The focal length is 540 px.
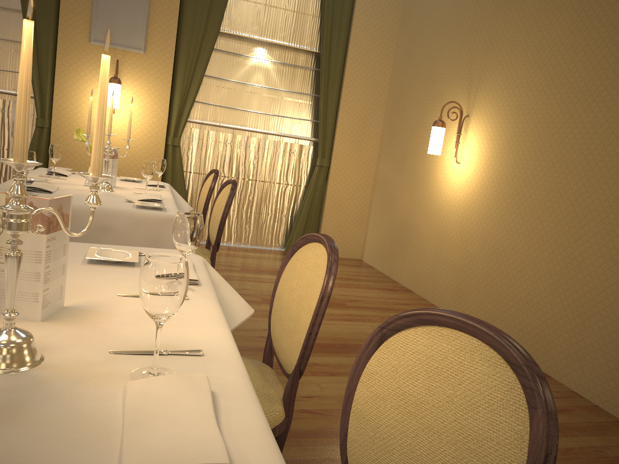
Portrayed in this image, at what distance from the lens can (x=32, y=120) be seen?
17.5 ft

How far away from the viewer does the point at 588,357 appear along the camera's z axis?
3203 millimetres

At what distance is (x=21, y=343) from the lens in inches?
37.6

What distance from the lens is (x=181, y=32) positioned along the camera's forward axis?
5459mm

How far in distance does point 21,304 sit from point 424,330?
33.8 inches

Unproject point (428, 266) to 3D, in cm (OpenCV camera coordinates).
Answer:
(111, 32, 501)

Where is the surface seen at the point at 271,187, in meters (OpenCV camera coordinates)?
(-0.44, -0.51, 6.19)

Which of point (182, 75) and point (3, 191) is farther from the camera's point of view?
point (182, 75)

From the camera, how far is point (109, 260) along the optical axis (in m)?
1.70

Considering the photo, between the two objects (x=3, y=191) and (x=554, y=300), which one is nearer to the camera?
(x=3, y=191)

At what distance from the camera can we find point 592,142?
131 inches

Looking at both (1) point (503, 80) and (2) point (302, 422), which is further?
(1) point (503, 80)

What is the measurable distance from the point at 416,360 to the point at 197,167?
5.17 meters

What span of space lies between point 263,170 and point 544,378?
17.8ft

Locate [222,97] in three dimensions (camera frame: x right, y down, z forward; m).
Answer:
(-0.95, -1.48, 5.89)

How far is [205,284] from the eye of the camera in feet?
5.49

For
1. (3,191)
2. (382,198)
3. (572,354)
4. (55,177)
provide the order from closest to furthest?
(3,191) → (572,354) → (55,177) → (382,198)

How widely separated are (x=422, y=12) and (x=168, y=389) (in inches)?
217

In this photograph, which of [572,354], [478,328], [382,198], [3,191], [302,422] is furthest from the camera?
[382,198]

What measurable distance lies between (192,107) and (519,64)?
11.0 ft

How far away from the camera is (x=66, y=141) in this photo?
17.4 ft

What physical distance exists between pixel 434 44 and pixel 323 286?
14.6 ft

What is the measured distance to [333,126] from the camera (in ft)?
20.0
